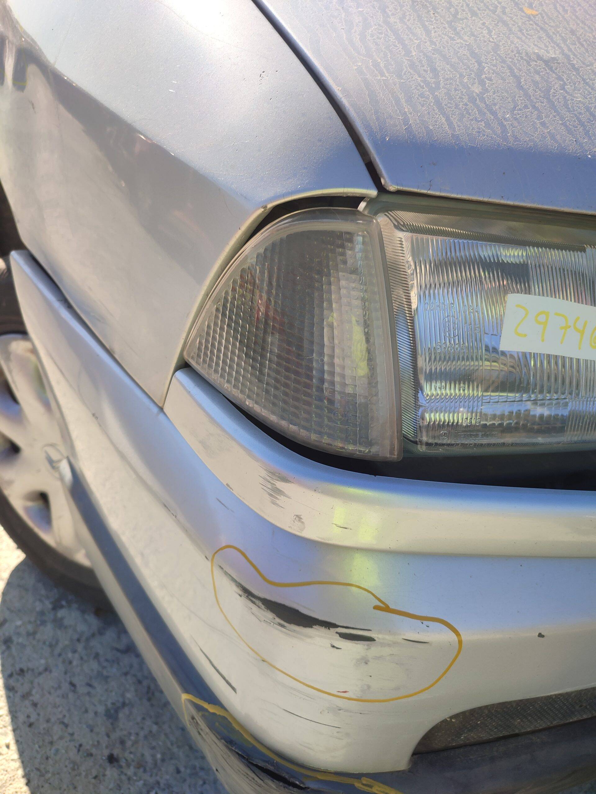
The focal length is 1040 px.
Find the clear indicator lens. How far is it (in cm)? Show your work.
Position in the image: (307, 333)
Edges: (280, 221), (335, 450)
Size in the image = √((335 − 280)² + (450 − 221)²) = 236 px
Physical size ≈ 16.0 cm
Depth = focal length × physical size / size in the image = 1040 × 16.0 / 236 = 70.5 cm
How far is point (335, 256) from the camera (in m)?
0.70
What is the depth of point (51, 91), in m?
0.90
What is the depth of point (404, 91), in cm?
73.1
